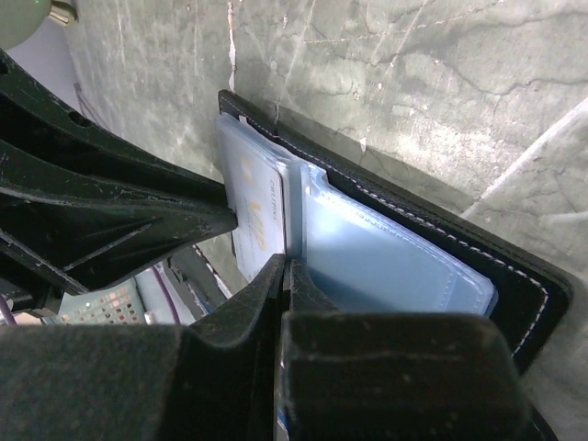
Depth reading at pixel [150, 32]? About 235 millimetres.
From where this photo was taken, how far away is pixel [456, 201]? About 93 millimetres.
Determine whether pixel [165, 103] is positioned farther from the camera than pixel [185, 424]. Yes.
In the actual world, pixel [456, 201] is how far from pixel [150, 32]? About 230 millimetres.
Camera distance of pixel [101, 92]? About 438 millimetres.
